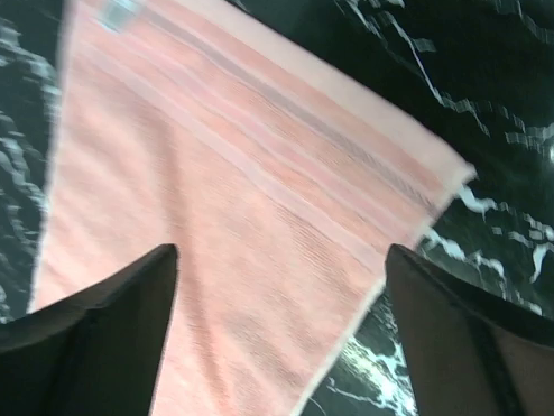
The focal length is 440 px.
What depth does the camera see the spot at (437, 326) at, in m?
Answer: 0.101m
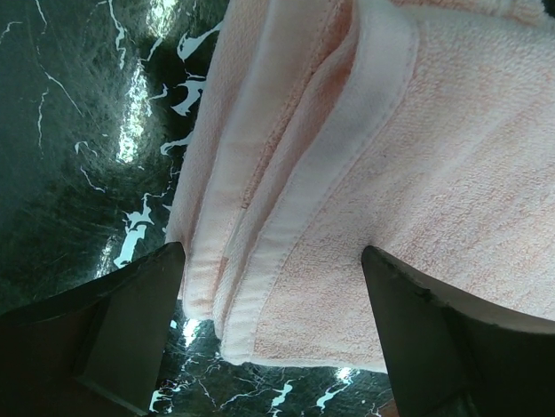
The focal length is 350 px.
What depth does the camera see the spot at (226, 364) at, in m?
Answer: 0.217m
